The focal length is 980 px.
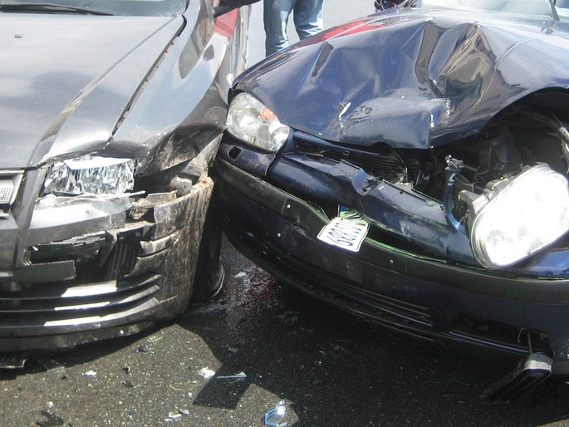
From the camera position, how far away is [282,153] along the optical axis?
11.4 ft

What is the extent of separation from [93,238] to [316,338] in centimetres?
102

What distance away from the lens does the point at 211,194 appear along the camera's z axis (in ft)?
11.7

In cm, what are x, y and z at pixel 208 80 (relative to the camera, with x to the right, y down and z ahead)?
(-29, -51, 375)

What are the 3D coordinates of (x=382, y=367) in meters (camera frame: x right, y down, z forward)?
(0.34, 0.53, 3.43)

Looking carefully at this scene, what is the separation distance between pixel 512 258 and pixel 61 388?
1.49 meters

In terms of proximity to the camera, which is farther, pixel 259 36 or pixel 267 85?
pixel 259 36

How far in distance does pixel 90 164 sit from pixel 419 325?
3.78 feet

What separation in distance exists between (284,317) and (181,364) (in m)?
0.55

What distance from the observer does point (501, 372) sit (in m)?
3.42

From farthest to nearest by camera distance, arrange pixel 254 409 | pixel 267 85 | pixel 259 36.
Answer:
pixel 259 36
pixel 267 85
pixel 254 409

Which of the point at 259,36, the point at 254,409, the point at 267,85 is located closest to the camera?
the point at 254,409

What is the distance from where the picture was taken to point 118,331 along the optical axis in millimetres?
3243

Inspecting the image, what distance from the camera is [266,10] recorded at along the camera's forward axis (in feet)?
21.7

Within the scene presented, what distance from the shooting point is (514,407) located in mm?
3211

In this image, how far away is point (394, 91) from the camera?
11.4 ft

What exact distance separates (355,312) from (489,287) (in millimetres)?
564

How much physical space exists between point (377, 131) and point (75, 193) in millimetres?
1011

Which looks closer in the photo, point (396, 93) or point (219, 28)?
point (396, 93)

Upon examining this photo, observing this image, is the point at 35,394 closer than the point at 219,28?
Yes

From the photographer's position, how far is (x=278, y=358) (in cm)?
347

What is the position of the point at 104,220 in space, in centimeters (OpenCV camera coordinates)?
(-55, 2, 302)

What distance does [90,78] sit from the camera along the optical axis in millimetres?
3395
